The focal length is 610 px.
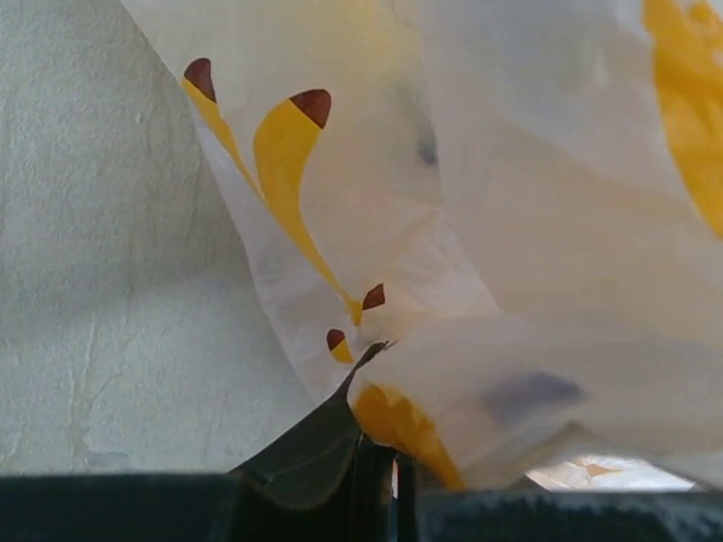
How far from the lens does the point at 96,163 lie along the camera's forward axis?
162 mm

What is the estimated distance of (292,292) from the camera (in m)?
0.19

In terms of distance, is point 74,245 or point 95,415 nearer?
point 74,245

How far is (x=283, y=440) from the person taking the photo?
9.2cm

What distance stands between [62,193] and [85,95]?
0.03 metres

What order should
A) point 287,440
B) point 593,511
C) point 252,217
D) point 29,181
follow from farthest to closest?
point 252,217 > point 29,181 > point 287,440 > point 593,511

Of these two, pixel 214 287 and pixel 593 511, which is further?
pixel 214 287

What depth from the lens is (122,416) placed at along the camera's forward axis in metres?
0.19

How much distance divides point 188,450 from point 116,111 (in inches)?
4.28

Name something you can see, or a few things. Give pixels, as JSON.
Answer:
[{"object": "bag", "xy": [559, 198]}]

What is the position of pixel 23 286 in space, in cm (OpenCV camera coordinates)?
(-8.6, 0.4, 16.6)

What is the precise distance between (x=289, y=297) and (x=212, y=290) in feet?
0.07

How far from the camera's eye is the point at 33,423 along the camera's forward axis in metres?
0.18

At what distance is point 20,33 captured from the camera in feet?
0.48

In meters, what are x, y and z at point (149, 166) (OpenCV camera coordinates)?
(-0.055, -0.028, 0.167)

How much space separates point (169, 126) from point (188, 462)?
109mm

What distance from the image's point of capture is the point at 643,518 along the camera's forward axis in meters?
0.03

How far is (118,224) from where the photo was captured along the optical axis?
16.9 cm
